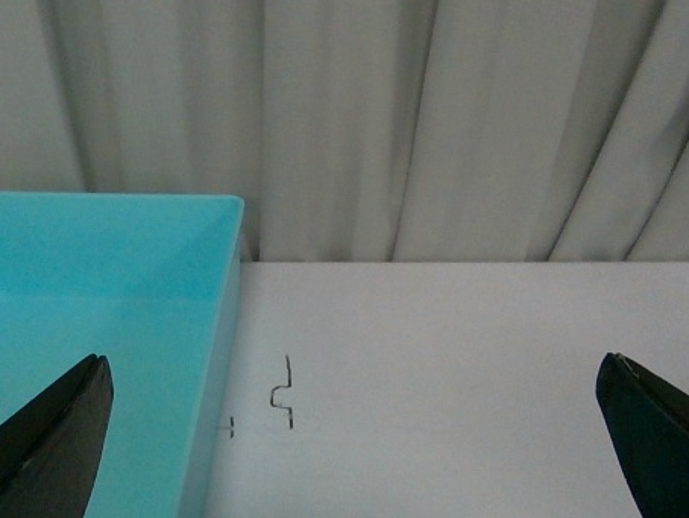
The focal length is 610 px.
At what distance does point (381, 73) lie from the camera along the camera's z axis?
0.47 metres

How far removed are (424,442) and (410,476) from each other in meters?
0.03

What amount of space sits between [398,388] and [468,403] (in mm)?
50

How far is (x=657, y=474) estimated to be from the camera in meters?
0.09

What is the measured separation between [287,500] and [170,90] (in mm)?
305

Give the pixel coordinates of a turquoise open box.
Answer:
(225,316)

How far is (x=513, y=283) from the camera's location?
0.58 m

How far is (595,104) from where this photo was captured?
1.672ft

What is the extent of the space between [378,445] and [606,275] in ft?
1.03

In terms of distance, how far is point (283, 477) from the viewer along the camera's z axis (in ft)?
1.25

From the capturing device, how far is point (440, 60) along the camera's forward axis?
459mm

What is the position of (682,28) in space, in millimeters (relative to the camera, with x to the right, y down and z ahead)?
(248, -171, 460)

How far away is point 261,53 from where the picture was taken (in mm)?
454

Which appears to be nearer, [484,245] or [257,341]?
[257,341]

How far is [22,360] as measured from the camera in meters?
0.45

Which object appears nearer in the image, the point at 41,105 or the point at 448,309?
the point at 41,105

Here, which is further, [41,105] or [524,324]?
[524,324]

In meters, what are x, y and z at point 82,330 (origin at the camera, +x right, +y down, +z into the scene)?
(-0.211, 0.058, 0.475)
